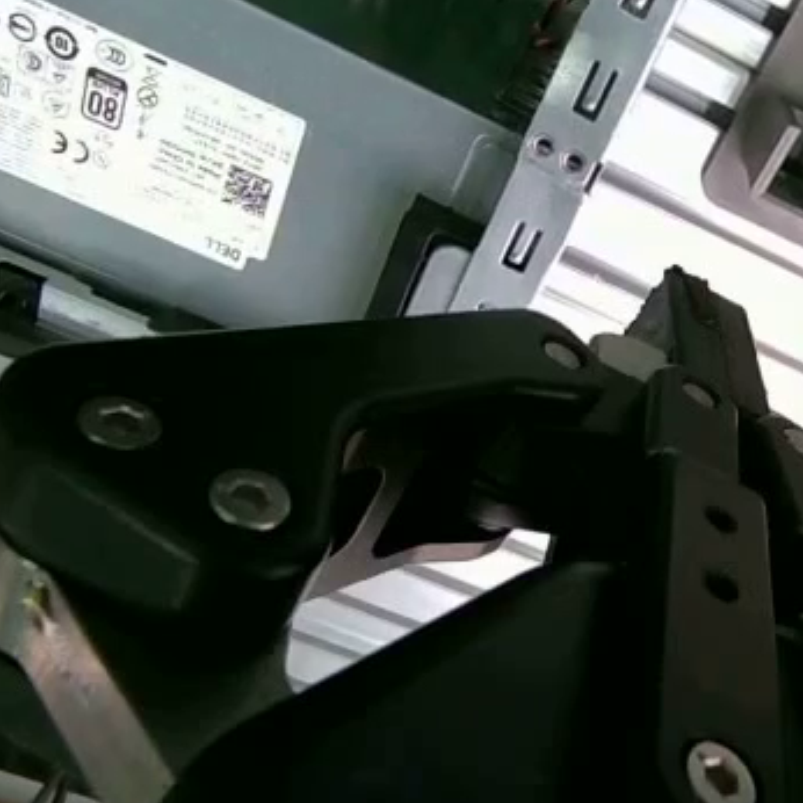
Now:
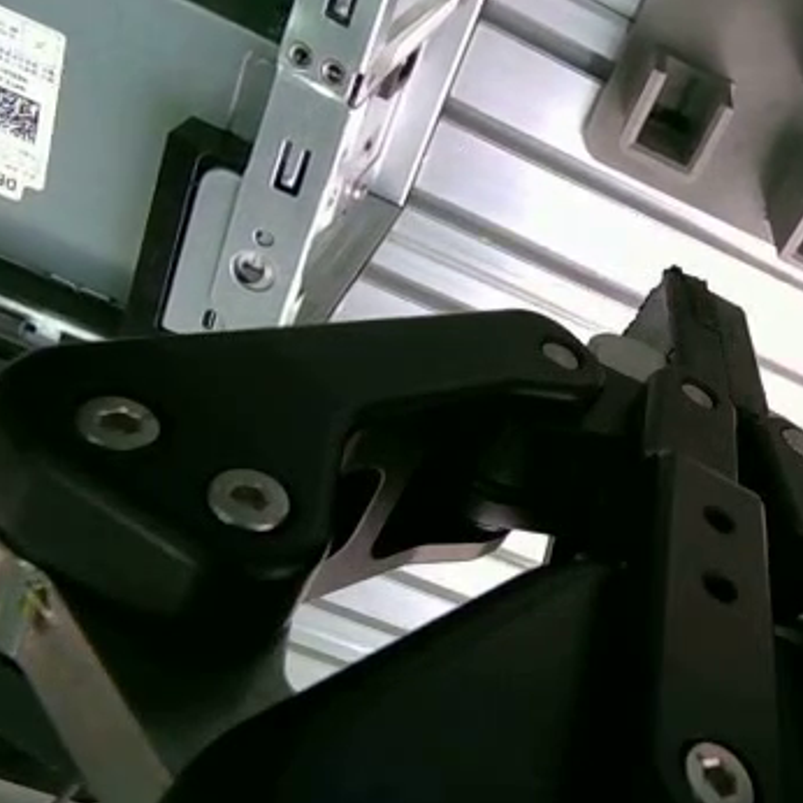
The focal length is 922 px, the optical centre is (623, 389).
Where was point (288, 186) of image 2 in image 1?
[516, 263]
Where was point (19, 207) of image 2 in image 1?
[240, 276]
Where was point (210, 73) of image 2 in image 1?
[438, 155]
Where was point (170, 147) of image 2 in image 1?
[404, 226]
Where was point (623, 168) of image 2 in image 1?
[743, 213]
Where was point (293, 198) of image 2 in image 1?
[519, 273]
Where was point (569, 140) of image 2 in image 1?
[687, 184]
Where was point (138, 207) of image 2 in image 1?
[353, 277]
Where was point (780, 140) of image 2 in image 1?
out of view
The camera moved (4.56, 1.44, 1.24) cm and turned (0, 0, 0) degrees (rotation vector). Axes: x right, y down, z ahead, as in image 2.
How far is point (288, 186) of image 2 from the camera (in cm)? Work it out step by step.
Match in image 1: (516, 263)
Lens distortion: small
With the camera's turn undone = (516, 263) rotated by (0, 0, 0) degrees = (516, 263)
Shift in x = 516 - 288 = 228 px
Pixels from centre = 516 - 623 = -107 px
Depth = (focal length * move right - pixels from centre * move ahead) / shift = (922 * 4.56 - (-107) * 1.24) / 228 = (4204.32 - (-132.68)) / 228 = 4337 / 228 = 19.0 cm
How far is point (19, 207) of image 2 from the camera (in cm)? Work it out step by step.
Match in image 1: (240, 276)
Lens distortion: too large to triangulate
Estimated depth ≈ 20.8 cm
